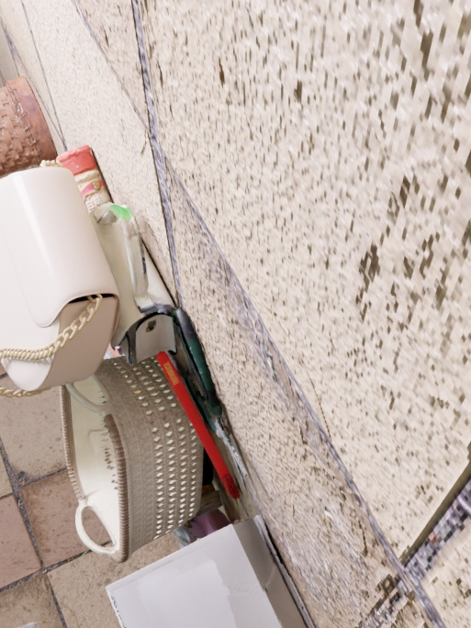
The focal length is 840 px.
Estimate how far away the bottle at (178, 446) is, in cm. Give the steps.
Edges: (162, 377), (162, 529)
Physical size ≈ 20.4 cm
Size in pixels = 529 - 377 = 152 px
Distance = focal length · physical size / size in pixels = 840 · 20.4 / 152 = 112.7 cm
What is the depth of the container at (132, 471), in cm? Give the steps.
Edges: (124, 357), (124, 561)
Physical size ≈ 24.7 cm
Size in pixels = 561 - 357 = 204 px
Distance = focal length · physical size / size in pixels = 840 · 24.7 / 204 = 101.7 cm
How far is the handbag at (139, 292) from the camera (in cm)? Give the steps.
Edges: (122, 204), (145, 358)
Physical size ≈ 15.6 cm
Size in pixels = √((145 - 122)² + (358 - 204)²) = 156 px
Distance = focal length · physical size / size in pixels = 840 · 15.6 / 156 = 84.0 cm
